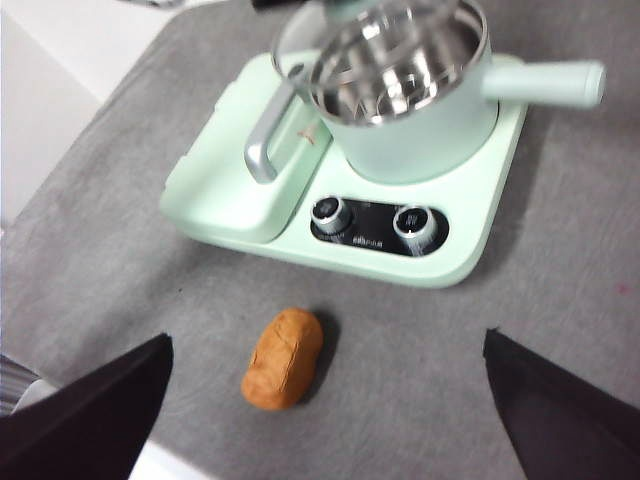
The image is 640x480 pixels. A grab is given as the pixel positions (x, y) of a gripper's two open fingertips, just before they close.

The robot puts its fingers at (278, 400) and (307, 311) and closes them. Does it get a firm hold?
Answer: No

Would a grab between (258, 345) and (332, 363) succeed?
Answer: Yes

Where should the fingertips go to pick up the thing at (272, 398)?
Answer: [[236, 407], [326, 391]]

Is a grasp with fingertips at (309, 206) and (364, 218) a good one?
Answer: Yes

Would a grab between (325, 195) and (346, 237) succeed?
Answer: Yes

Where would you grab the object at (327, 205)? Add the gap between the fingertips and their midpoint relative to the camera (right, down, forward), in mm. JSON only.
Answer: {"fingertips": [[316, 241], [349, 196]], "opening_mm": 54, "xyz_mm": [5, -19, 421]}

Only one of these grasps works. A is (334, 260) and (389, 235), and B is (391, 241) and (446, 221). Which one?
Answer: B

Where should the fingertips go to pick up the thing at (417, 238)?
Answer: [[388, 244], [447, 215]]

